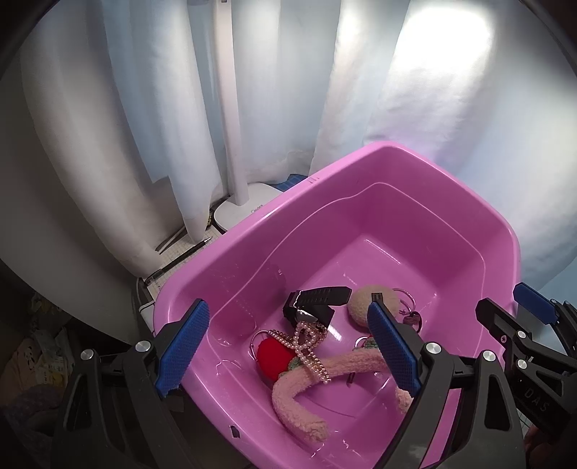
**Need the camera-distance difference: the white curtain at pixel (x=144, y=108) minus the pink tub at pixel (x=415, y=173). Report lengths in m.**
-0.07

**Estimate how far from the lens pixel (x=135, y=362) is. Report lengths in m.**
0.06

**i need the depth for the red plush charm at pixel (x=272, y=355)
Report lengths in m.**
0.25

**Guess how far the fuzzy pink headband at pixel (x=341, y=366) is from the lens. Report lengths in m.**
0.22

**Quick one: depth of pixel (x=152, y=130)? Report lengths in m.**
0.22

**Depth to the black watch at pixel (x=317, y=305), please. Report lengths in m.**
0.24

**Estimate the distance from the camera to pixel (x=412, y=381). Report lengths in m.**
0.06

